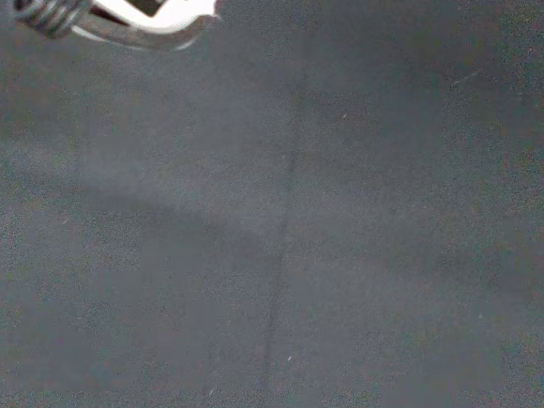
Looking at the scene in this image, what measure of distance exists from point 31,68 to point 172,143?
0.090 meters

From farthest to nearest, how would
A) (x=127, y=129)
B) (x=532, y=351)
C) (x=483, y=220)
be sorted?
(x=483, y=220) > (x=532, y=351) > (x=127, y=129)

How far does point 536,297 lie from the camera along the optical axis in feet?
1.247

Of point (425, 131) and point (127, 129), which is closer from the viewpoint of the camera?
point (127, 129)

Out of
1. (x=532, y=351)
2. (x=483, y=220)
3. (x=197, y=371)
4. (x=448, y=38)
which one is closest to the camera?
(x=197, y=371)

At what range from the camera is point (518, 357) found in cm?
35.6

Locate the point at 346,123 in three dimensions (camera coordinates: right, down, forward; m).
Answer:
(0.051, -0.055, 0.391)

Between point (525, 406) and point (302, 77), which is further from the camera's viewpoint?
point (302, 77)

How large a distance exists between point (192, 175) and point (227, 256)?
0.053 meters

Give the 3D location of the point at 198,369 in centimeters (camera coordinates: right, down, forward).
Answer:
(-3.7, 8.4, 29.1)

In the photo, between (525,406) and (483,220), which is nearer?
(525,406)

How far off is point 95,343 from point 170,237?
0.068 meters

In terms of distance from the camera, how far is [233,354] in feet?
0.985

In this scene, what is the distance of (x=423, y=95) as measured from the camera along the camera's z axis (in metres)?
0.426

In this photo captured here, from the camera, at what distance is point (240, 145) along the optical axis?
35.6cm

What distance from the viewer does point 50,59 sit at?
33.8cm

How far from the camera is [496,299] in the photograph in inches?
14.54

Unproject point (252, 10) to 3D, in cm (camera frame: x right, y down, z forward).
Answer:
(-1.4, -13.8, 40.7)

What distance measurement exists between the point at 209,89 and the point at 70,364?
184mm

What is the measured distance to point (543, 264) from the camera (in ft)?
1.294

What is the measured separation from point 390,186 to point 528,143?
0.134m

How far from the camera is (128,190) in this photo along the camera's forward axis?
0.319 meters

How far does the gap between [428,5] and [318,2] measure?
10.2 centimetres
